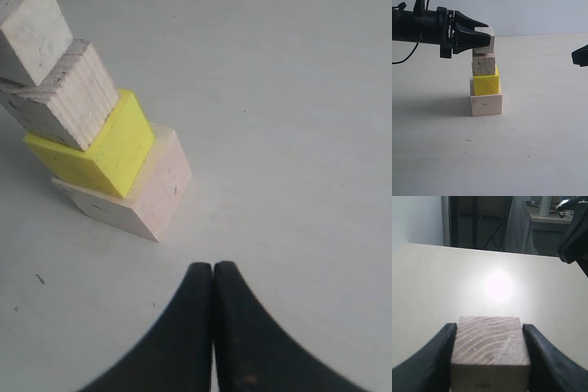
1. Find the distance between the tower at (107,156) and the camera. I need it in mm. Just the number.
280
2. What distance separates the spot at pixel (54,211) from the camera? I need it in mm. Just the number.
428
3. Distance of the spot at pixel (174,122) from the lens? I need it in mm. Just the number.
449
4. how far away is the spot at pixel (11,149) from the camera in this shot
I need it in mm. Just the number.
478
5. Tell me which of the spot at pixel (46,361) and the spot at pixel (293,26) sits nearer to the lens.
spot at pixel (46,361)
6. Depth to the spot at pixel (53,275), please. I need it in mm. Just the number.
396
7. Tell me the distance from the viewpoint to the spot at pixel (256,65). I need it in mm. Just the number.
463
